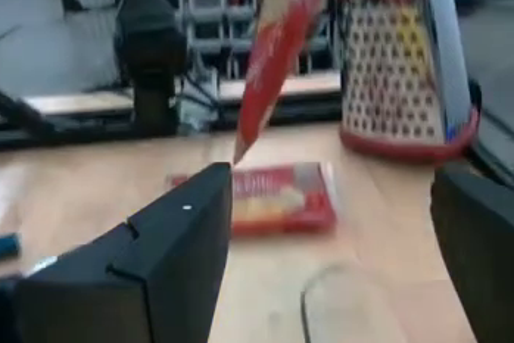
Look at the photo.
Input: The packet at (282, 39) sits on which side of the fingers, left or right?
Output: Left.
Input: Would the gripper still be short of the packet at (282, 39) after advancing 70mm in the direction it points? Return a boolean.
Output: True
